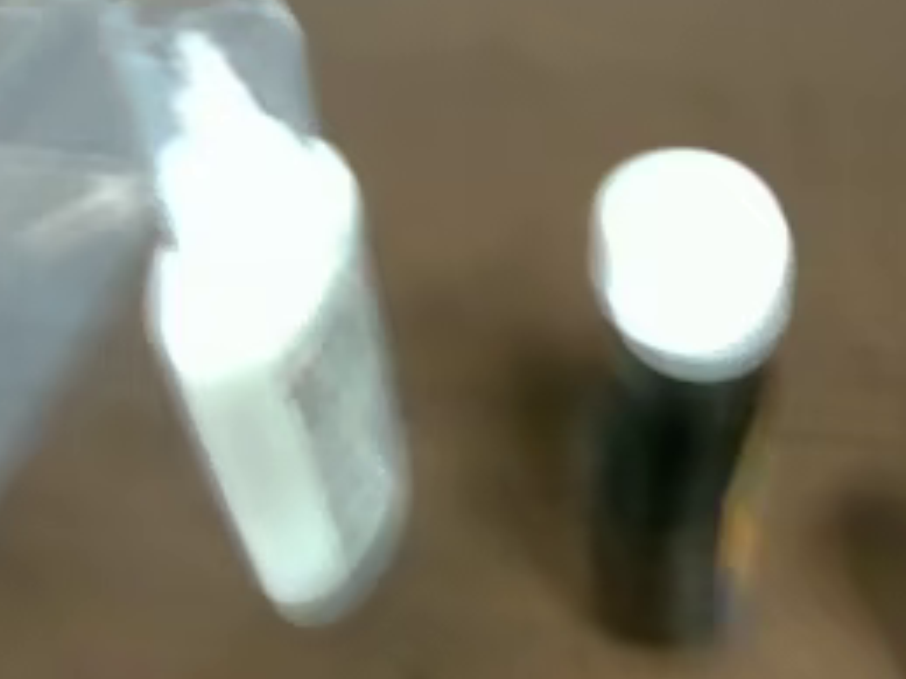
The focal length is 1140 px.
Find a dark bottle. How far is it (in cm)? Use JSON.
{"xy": [687, 222], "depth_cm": 18.8}
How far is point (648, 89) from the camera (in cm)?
39.6
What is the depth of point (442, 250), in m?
0.344
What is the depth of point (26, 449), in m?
0.302
